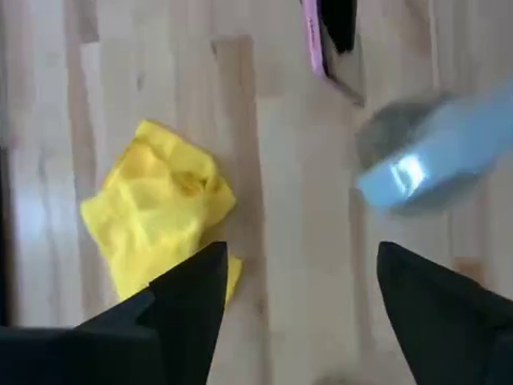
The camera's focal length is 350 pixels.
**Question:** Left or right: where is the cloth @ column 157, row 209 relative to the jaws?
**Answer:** left

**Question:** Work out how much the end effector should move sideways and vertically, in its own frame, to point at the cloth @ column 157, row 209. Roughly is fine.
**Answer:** left by 13 cm / down by 8 cm

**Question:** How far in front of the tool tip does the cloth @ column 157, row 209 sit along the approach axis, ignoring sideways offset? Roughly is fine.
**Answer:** 23 cm

